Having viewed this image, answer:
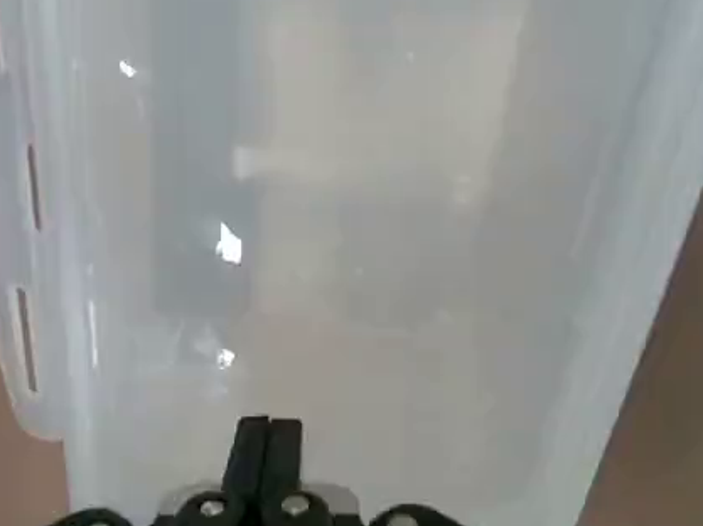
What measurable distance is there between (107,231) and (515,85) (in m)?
0.183

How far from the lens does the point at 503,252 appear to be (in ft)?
0.938

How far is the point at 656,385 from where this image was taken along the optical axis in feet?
1.083

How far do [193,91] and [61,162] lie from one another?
6.7cm

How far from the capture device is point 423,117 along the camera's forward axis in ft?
0.840

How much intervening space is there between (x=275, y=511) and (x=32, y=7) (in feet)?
0.713

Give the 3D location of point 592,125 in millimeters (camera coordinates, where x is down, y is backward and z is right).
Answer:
(-55, -264, 96)

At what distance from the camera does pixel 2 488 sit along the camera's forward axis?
357mm

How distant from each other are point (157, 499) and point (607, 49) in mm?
313

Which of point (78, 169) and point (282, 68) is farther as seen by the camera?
point (78, 169)

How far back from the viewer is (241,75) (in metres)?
0.248

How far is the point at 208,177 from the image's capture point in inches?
10.61

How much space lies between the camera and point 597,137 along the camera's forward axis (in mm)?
267

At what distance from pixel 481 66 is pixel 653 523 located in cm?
27.9

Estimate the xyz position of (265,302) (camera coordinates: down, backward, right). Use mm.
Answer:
(18, -297, -39)

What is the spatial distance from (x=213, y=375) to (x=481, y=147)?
0.167 meters

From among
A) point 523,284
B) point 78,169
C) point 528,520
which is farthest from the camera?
point 528,520

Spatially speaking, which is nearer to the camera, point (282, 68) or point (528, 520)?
point (282, 68)

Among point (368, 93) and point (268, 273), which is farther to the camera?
point (268, 273)

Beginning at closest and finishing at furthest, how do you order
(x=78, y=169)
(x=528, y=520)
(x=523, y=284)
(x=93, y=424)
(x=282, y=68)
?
1. (x=282, y=68)
2. (x=78, y=169)
3. (x=523, y=284)
4. (x=93, y=424)
5. (x=528, y=520)

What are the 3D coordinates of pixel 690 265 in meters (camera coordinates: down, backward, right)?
(0.001, -0.299, 0.150)

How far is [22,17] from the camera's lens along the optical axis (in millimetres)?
237

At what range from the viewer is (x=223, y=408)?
330 millimetres
